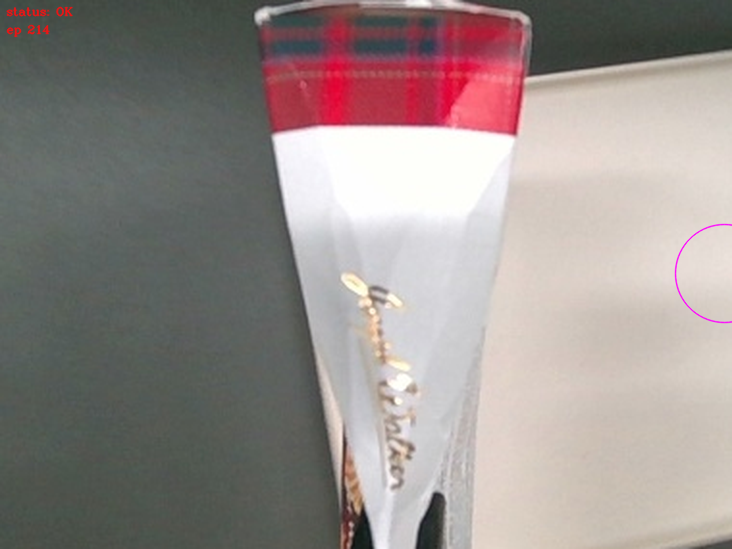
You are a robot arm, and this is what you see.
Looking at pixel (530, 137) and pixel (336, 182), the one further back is pixel (530, 137).
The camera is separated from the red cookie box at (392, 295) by 4.8 inches.
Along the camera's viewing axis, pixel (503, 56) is 4.9 inches out.
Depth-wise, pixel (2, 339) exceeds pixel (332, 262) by 10.6 inches.
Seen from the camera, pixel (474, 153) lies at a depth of 4.9 inches.
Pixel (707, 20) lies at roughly 15.3 inches from the camera.
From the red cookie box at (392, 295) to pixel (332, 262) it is 0.4 inches.
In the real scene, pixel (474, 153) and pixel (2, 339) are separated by 13.4 inches, point to point.
